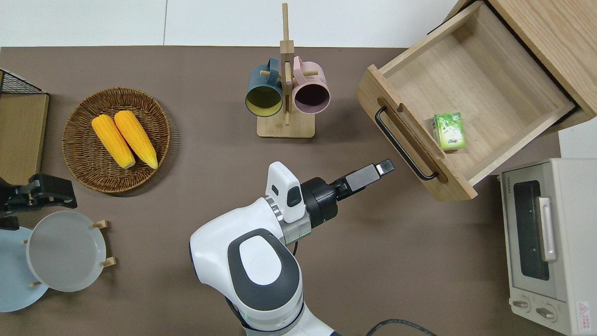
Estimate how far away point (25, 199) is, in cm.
43.3
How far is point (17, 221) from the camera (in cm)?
51.3
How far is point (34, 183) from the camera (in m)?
0.428
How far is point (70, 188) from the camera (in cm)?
47.9
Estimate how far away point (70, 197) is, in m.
0.476
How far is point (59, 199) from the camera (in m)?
0.476
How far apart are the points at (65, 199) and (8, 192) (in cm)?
8.2
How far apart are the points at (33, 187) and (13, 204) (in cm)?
3.6
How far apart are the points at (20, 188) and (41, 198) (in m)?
0.035
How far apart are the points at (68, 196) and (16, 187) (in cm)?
5.9
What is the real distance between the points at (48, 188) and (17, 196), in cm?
3.4
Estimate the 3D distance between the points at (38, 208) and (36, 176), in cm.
5.6
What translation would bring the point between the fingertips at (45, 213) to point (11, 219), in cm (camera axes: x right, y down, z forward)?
-4.0, 0.8, -1.4
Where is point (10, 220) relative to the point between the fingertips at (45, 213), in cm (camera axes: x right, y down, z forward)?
-4.0, 0.8, -1.8
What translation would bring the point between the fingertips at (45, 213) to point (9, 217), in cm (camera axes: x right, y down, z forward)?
-4.2, 0.5, -1.7
